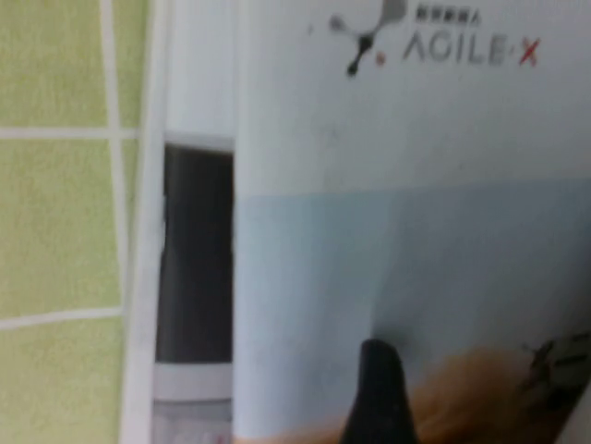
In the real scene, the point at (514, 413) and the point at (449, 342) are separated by 1.3 inches, point to point.
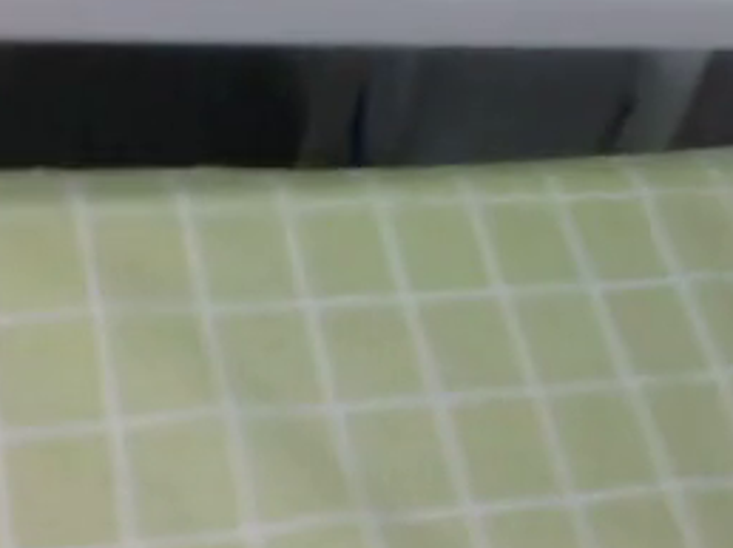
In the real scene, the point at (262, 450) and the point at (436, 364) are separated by 3.1 inches, point to point.
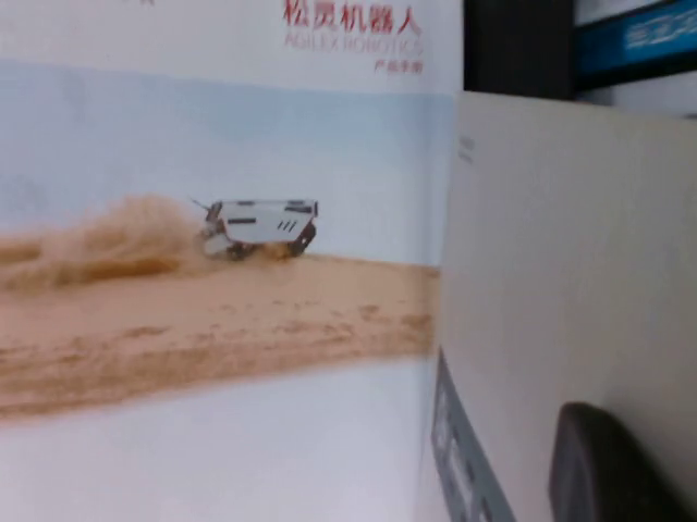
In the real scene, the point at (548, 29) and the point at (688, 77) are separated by 2.4 inches, point to point.
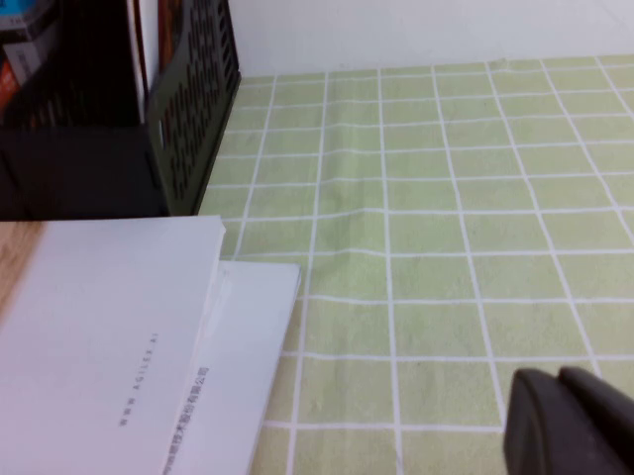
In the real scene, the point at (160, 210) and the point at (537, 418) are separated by 10.9 inches, point to point.
